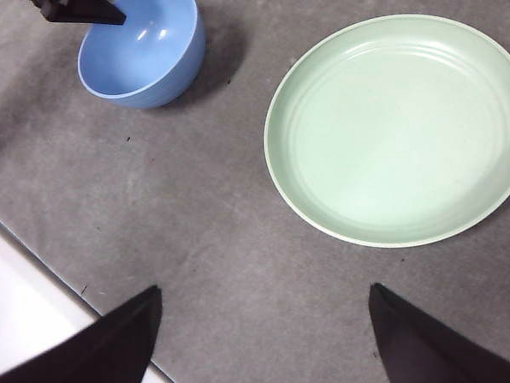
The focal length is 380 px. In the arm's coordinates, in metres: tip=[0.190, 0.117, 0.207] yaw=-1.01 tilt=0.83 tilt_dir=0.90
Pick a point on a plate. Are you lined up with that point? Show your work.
Plate: at (404, 128)
Going straight down, the gripper lands at: (350, 338)
Gap right in the picture ≈ 0.058 m
Gap up in the picture ≈ 0.163 m
Picture right, in the arm's axes = (cos(yaw), sin(yaw)) = (cos(-1.01), sin(-1.01)) = (0.532, -0.847)
Picture up, in the arm's axes = (-sin(yaw), cos(yaw)) = (0.847, 0.532)
Move = gap right × picture right + gap up × picture up = 0.058 × (0.532, -0.847) + 0.163 × (0.847, 0.532) = (0.169, 0.038) m
Goal = tip + move = (0.190, 0.117) + (0.169, 0.038) = (0.359, 0.155) m
Distance to move = √(0.169² + 0.038²) = 0.173 m
Lined up (within 0.02 m)? 0.173 ≥ 0.02, so no
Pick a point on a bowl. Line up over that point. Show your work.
Bowl: at (143, 51)
Going straight down, the gripper lands at: (350, 338)
Gap right in the picture ≈ -0.197 m
Gap up in the picture ≈ 0.296 m
Picture right, in the arm's axes = (cos(yaw), sin(yaw)) = (cos(-1.01), sin(-1.01)) = (0.532, -0.847)
Picture up, in the arm's axes = (-sin(yaw), cos(yaw)) = (0.847, 0.532)
Move = gap right × picture right + gap up × picture up = -0.197 × (0.532, -0.847) + 0.296 × (0.847, 0.532) = (0.146, 0.324) m
Goal = tip + move = (0.190, 0.117) + (0.146, 0.324) = (0.336, 0.441) m
Distance to move = √(0.146² + 0.324²) = 0.355 m
Lined up to begin with (within 0.02 m)? 0.355 ≥ 0.02, so no
